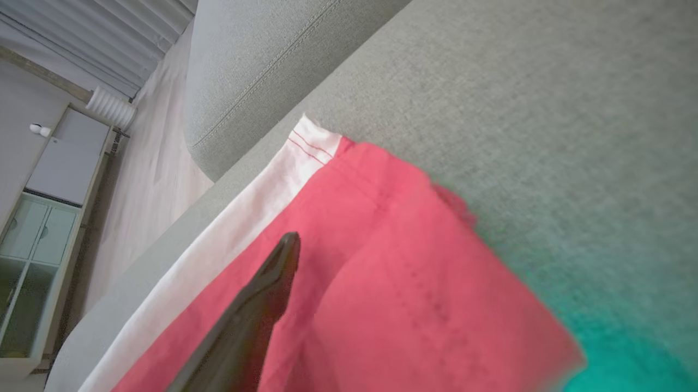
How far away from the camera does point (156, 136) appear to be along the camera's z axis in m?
1.874

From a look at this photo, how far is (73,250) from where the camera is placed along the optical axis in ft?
5.558

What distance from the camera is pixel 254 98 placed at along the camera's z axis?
36.3cm

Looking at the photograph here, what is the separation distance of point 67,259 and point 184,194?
1.167 m

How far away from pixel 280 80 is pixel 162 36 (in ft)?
11.766

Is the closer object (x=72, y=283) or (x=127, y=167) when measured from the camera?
(x=72, y=283)

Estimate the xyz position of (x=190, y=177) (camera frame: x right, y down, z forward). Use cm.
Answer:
(-74.2, -18.9, 124.3)

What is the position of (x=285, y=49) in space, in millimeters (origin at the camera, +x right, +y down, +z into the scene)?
(-80, -211, 332)

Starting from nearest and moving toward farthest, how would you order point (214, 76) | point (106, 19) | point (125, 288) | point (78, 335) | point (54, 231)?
point (125, 288), point (78, 335), point (214, 76), point (54, 231), point (106, 19)

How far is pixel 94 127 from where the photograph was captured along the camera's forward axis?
2.195 metres

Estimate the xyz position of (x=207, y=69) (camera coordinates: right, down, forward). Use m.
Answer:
(-0.213, -0.224, 0.397)

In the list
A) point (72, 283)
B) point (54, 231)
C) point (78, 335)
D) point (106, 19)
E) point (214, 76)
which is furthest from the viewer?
point (106, 19)

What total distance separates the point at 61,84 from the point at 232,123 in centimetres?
331.0

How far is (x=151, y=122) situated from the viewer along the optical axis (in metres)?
2.128

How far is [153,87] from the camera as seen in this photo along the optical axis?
103.39 inches

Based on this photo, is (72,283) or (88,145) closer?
(72,283)

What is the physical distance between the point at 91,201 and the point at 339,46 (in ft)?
8.431

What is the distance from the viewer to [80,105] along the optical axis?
86.30 inches

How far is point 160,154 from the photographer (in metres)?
1.662

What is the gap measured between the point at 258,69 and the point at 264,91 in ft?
0.087

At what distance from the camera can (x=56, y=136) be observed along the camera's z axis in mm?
1899

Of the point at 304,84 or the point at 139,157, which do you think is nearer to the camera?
the point at 304,84

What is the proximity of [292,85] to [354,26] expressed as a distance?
0.343ft
